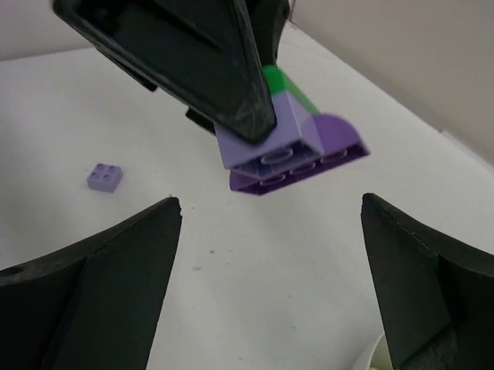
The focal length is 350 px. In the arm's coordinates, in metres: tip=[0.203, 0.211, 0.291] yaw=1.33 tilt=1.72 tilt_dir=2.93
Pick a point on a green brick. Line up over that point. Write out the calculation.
Green brick: pixel (278, 81)
Spot straight below the gripper: (270, 203)
Gap right in the picture ≈ -0.005 m, after correcting for the viewing angle (in raw pixels, the point is right of the landing spot)
Gap up in the picture ≈ 0.016 m
Picture right, in the arm's axes = (cos(yaw), sin(yaw)) = (cos(1.33), sin(1.33)) = (0.238, 0.971)
Picture up, in the arm's axes = (-sin(yaw), cos(yaw)) = (-0.971, 0.238)
Move = gap right × picture right + gap up × picture up = -0.005 × (0.238, 0.971) + 0.016 × (-0.971, 0.238) = (-0.017, -0.001) m
Target = tip + move = (0.203, 0.211) + (-0.017, -0.001) = (0.186, 0.210) m
Distance to move = √((-0.017)² + (-0.001)²) = 0.017 m
Lined up already (within 0.02 m)? 0.017 < 0.02, so yes
